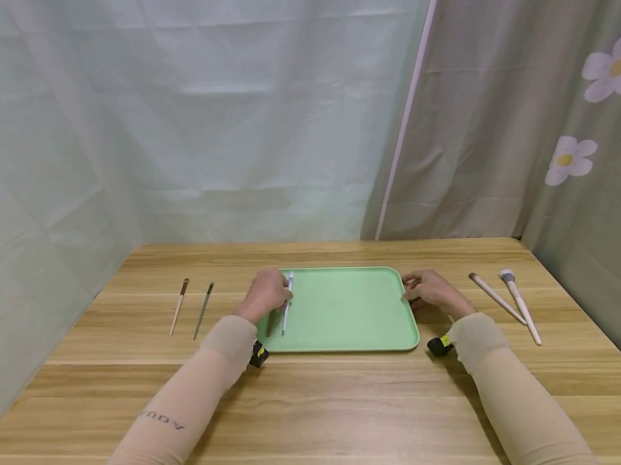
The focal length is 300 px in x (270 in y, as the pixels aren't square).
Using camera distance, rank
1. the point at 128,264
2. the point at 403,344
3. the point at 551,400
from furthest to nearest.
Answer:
the point at 128,264 → the point at 403,344 → the point at 551,400

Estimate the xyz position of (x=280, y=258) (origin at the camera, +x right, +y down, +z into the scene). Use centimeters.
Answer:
(-7.4, 7.1, 75.5)

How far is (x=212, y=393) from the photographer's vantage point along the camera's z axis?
15.16 inches

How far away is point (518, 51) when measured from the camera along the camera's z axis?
0.544m

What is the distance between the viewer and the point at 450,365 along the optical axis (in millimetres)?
507

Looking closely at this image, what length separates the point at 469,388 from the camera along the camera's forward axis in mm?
478

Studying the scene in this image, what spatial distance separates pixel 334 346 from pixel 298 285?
0.162 meters

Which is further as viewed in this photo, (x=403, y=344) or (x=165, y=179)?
(x=165, y=179)

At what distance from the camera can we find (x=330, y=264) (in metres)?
0.705

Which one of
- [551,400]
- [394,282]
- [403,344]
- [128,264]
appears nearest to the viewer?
[551,400]

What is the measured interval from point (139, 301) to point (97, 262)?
0.478ft

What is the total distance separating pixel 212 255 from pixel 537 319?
71.1 cm

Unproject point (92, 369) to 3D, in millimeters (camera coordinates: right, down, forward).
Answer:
(-369, 258, 517)

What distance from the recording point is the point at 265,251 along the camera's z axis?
777mm

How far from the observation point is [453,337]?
48.1cm

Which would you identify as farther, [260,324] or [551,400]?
[260,324]

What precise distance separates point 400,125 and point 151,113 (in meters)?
0.486

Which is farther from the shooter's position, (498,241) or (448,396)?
(498,241)

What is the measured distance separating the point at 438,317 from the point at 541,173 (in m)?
0.443

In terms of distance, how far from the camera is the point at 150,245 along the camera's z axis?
0.799 meters

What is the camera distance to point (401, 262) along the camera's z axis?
0.712m

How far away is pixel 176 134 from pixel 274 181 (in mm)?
226

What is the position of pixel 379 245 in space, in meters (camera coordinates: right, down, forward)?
(0.177, 0.038, 0.781)
